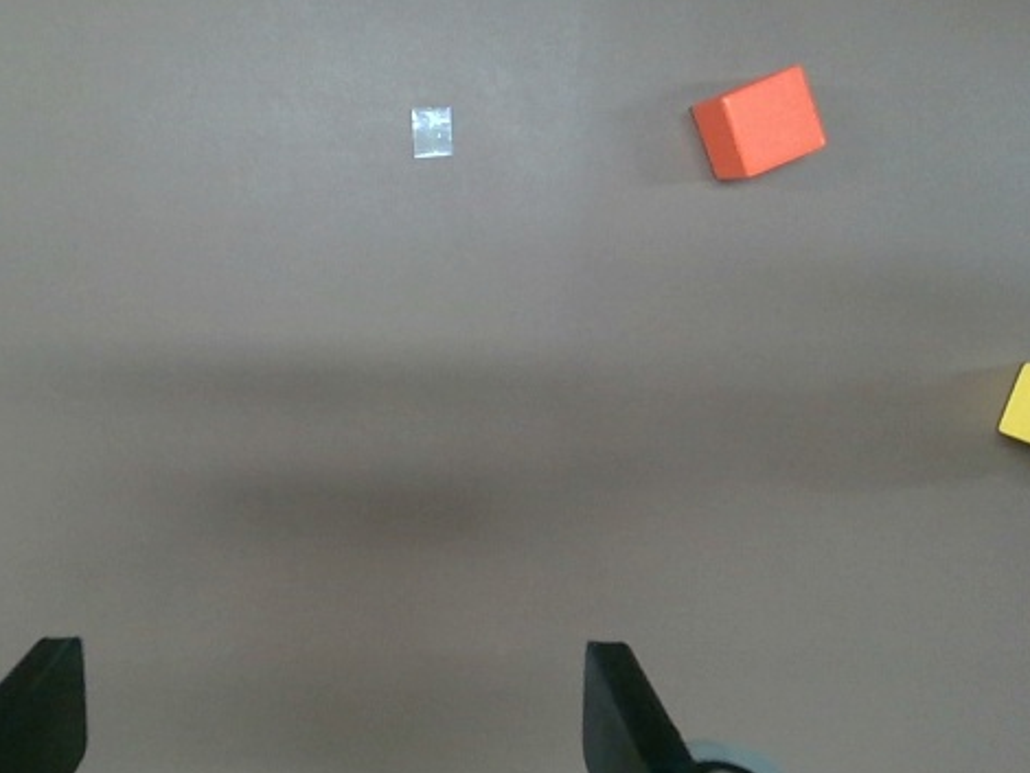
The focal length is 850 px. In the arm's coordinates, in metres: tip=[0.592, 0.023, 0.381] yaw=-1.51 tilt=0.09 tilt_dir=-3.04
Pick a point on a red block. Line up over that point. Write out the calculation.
Red block: pixel (761, 123)
Spot straight below the gripper: (372, 333)
Error right in the picture ≈ 0.227 m
Error up in the picture ≈ 0.123 m
Picture right, in the arm's axes = (cos(yaw), sin(yaw)) = (cos(-1.51), sin(-1.51)) = (0.061, -0.998)
Picture up, in the arm's axes = (-sin(yaw), cos(yaw)) = (0.998, 0.061)
Move = error right × picture right + error up × picture up = 0.227 × (0.061, -0.998) + 0.123 × (0.998, 0.061) = (0.137, -0.219) m
Goal = tip + move = (0.592, 0.023) + (0.137, -0.219) = (0.729, -0.196) m
Length of the move = √(0.137² + (-0.219)²) = 0.258 m
Lined up already (within 0.02 m)? 0.258 ≥ 0.02, so no
